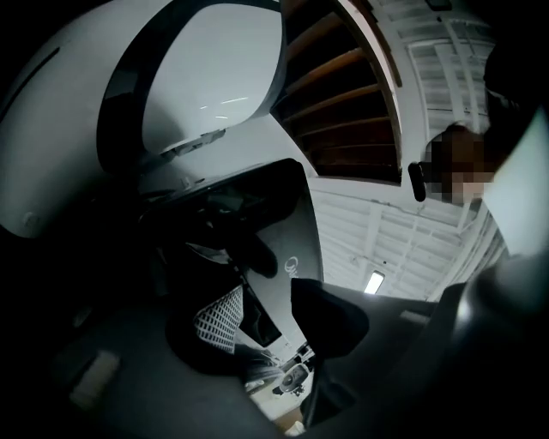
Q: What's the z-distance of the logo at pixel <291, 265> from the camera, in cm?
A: About 11.9 cm.
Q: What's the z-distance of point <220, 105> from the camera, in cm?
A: About 21.8 cm.
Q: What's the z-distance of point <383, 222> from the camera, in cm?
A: About 156.5 cm.
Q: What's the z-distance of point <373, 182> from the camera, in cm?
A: About 128.0 cm.
